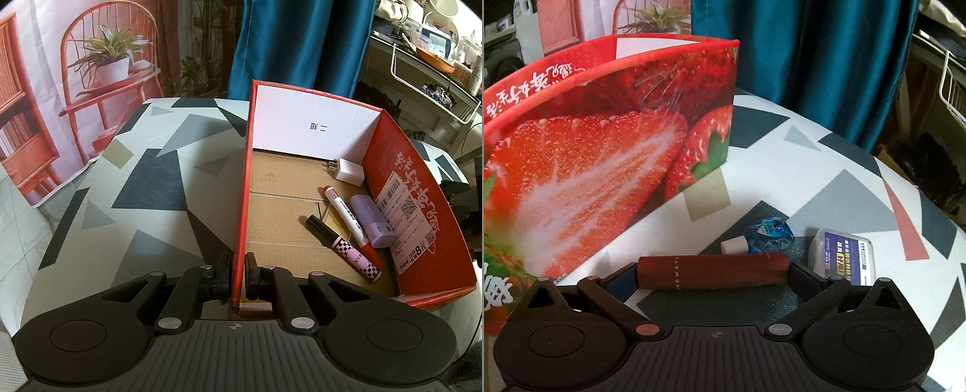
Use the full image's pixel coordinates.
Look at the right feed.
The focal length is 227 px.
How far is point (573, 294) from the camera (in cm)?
7.5
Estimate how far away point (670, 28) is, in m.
0.712
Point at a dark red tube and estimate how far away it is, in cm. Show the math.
Pixel: (712, 270)
Edge pixels: (712, 254), (713, 289)
Span in pixels = sqrt((713 - 712)^2 + (289 - 254)^2) = 35 px
True span: about 2.0 cm
Distance = focal length * true span / span in pixels = 227 * 2.0 / 35 = 13.0 cm
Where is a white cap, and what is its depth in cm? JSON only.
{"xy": [734, 245], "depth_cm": 16.5}
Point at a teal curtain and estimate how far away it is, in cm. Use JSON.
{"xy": [801, 61], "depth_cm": 33.2}
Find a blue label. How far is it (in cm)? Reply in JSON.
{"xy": [845, 257], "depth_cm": 14.5}
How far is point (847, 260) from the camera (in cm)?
14.3
